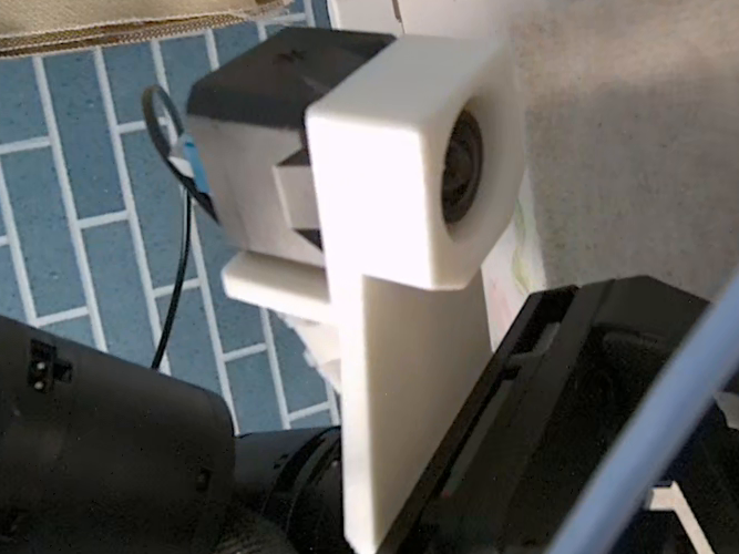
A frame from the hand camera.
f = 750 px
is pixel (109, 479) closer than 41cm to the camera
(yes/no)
Yes
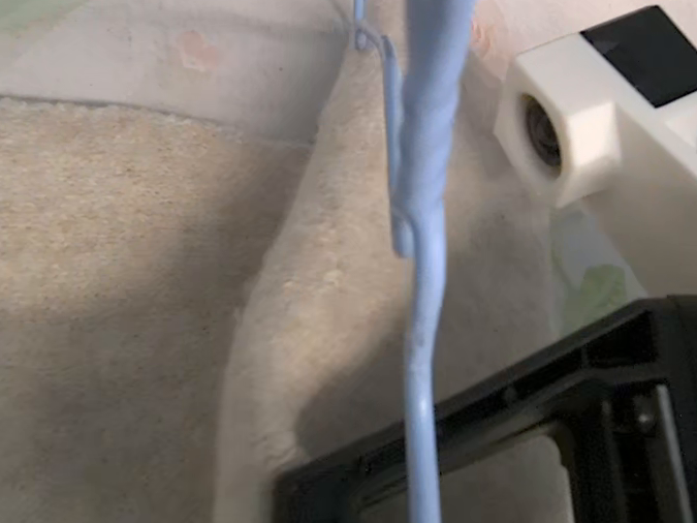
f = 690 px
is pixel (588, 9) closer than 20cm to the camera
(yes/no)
No
